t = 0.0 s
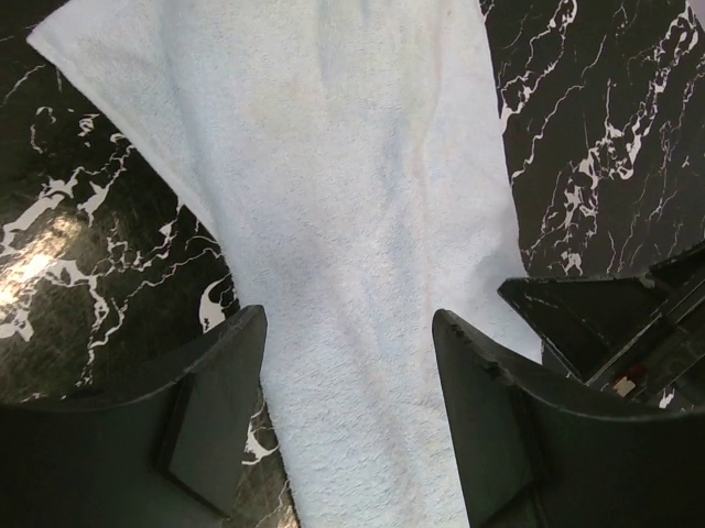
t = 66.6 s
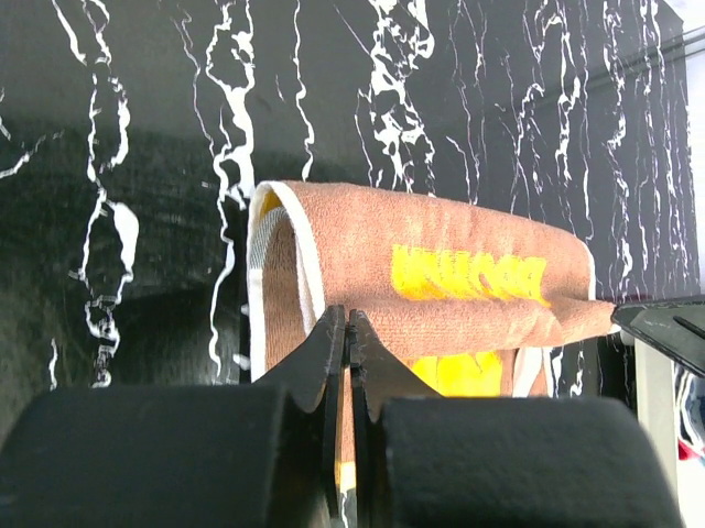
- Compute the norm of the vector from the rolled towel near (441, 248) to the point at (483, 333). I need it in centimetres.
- approximately 4.9 centimeters
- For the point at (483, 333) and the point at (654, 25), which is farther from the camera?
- the point at (654, 25)
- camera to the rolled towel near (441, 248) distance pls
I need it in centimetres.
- approximately 22.1 centimeters
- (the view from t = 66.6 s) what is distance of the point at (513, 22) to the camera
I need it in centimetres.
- approximately 35.5 centimeters
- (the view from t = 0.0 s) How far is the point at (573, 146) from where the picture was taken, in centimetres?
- approximately 36.3 centimeters
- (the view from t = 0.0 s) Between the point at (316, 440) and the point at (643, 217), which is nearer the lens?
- the point at (316, 440)
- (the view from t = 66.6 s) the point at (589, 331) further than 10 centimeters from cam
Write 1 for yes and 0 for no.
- 1
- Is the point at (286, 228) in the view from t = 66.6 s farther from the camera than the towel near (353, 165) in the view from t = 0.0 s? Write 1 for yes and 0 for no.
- 0
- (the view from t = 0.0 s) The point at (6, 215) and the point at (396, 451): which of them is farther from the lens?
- the point at (396, 451)
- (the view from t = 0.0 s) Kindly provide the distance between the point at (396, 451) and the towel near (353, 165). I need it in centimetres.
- approximately 19.3 centimeters
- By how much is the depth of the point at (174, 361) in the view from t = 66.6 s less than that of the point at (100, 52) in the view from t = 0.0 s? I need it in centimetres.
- 3.4 centimeters
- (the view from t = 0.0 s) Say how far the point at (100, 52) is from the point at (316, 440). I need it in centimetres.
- approximately 24.6 centimeters
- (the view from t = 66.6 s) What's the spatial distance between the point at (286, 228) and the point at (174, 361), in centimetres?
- approximately 7.5 centimeters
